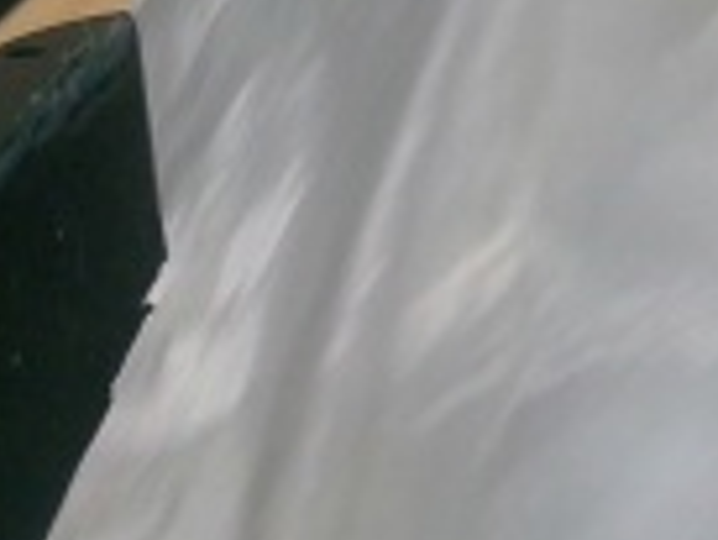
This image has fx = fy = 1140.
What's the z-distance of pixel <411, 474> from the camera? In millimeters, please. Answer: 234 mm.
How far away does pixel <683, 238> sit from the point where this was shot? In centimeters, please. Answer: 23.5 cm.
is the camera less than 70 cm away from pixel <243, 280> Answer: Yes.
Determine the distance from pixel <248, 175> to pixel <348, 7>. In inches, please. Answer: 2.4 in.
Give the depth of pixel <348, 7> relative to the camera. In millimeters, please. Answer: 333 mm.
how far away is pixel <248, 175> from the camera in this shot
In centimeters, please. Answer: 31.1 cm.
